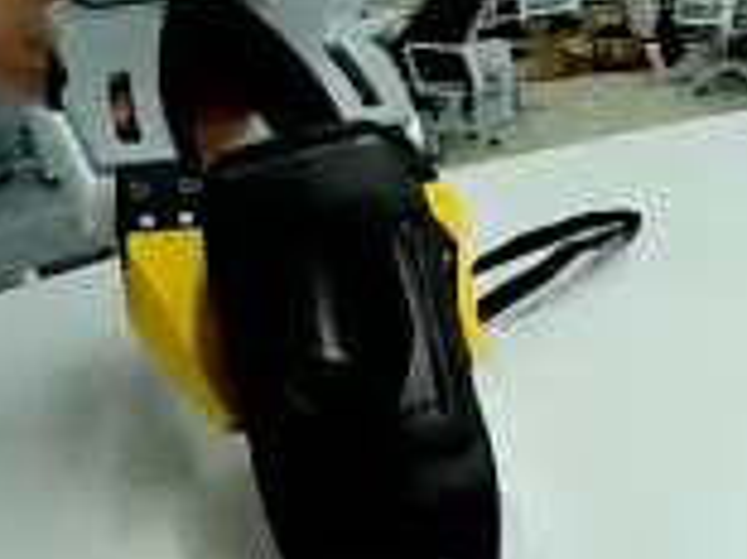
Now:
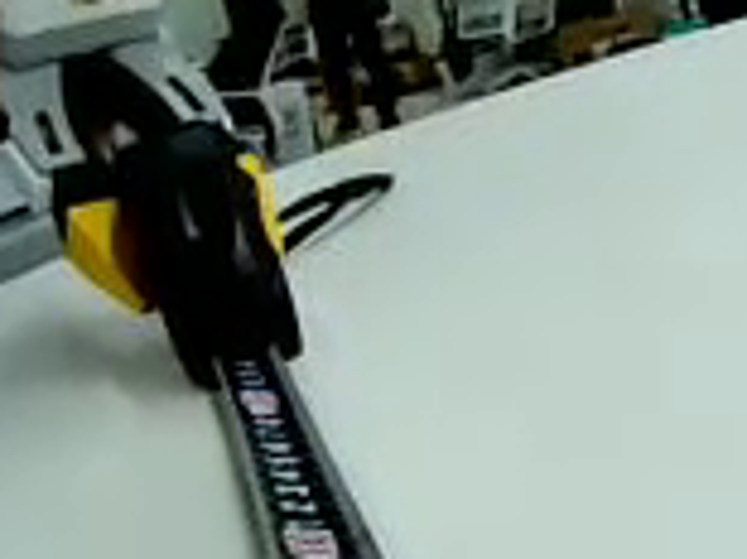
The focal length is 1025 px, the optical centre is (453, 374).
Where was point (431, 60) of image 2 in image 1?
[642, 40]
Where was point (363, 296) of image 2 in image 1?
[603, 464]
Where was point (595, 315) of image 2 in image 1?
out of view
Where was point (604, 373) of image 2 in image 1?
out of view
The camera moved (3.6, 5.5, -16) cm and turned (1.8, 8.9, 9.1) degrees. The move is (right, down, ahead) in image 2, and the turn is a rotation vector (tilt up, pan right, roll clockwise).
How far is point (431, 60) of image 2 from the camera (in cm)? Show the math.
Match in image 1: (642, 40)
Lens distortion: too large to triangulate
Depth ≈ 515.2 cm
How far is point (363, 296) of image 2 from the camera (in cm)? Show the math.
Match in image 1: (603, 464)
Lens distortion: small
Corrected for the turn = (603, 464) rotated by (-1.8, -8.9, -9.1) degrees = (458, 483)
Parallax in y = 483 − 296 = 187 px
Pixels from centre = 483 − 374 = 109 px
Depth = (focal length × move down − pixels from centre × move ahead) ÷ parallax = (1025 × 5.5 − 109 × (-16)) ÷ 187 = (5637.5 − (-1744)) ÷ 187 = 7381.5 ÷ 187 = 39.5 cm
